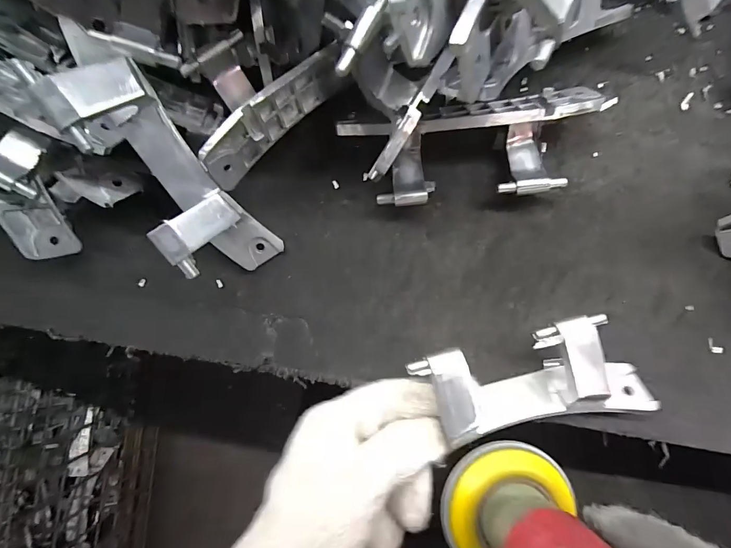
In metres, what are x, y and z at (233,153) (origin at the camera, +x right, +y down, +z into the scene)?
(-0.073, -0.067, 0.209)

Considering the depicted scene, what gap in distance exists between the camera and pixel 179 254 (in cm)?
18.8

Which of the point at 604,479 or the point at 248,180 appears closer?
the point at 248,180

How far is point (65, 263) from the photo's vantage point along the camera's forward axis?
0.789 feet

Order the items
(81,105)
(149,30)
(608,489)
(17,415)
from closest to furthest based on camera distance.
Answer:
(81,105), (149,30), (608,489), (17,415)

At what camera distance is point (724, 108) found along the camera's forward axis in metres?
0.238

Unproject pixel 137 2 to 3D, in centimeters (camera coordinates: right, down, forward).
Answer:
(-11.3, -13.4, 18.7)

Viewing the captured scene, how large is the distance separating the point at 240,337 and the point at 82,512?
693 millimetres

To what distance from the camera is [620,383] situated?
22.0 cm

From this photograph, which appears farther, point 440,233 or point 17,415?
point 17,415

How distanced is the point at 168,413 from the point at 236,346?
752 millimetres

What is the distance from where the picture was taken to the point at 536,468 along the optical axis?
19.7cm

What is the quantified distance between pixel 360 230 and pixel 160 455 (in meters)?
0.875

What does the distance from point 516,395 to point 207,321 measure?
0.199 meters

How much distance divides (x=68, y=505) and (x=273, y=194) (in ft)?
2.383

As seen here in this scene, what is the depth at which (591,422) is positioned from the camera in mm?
231

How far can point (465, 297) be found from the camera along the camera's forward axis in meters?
0.235

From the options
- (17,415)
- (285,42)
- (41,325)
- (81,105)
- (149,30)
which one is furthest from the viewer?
(17,415)

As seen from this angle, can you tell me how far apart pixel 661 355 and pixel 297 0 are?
0.972 ft

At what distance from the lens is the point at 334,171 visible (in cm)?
24.6

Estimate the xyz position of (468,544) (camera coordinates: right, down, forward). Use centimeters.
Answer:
(5.2, 13.8, 18.9)

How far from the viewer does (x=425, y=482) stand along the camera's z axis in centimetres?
20.3

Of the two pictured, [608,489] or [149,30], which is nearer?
[149,30]
